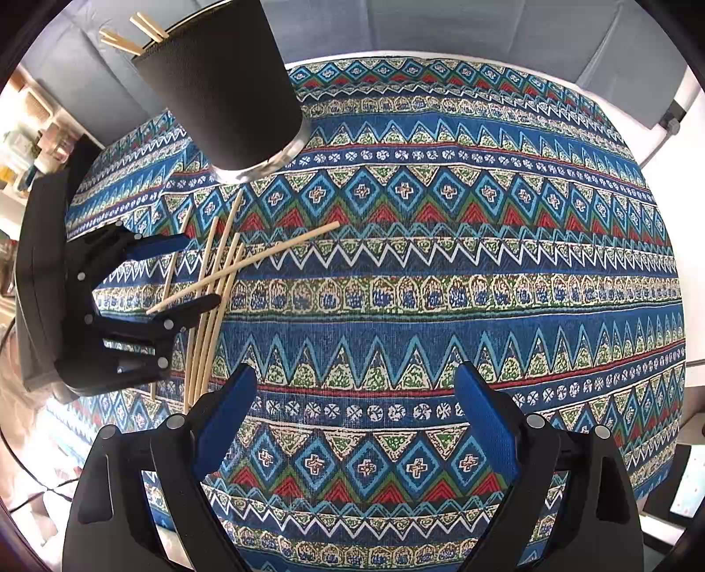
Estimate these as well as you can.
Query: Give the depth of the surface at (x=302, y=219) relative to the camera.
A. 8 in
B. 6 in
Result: A
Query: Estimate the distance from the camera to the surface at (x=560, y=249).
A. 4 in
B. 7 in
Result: B
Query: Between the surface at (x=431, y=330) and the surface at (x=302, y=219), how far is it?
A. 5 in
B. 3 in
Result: A
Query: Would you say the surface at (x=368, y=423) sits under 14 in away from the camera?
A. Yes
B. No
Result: A
